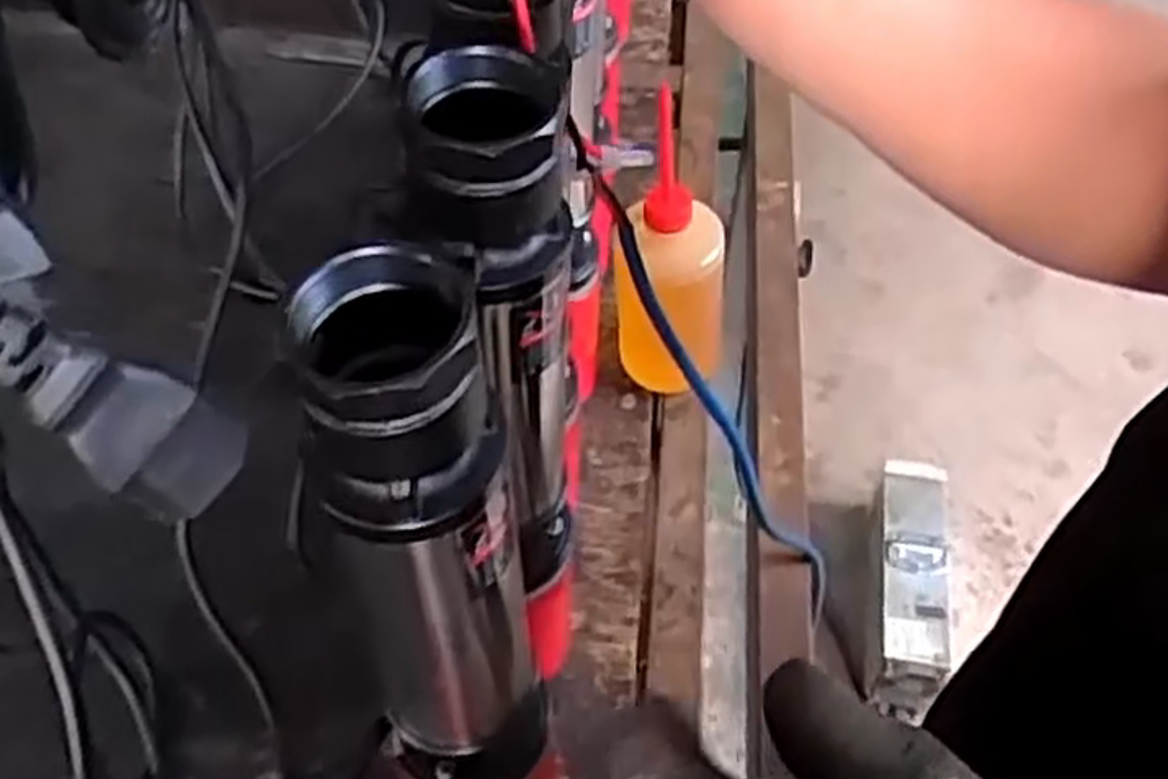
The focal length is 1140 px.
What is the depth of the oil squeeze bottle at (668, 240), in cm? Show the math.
Edges: (668, 84), (668, 396)
True size ~ 21.0 cm
Size in the image = 396 - 84 = 312 px
Distance from the camera = focal length * true size / size in the image = 1140 * 21.0 / 312 = 76.7 cm
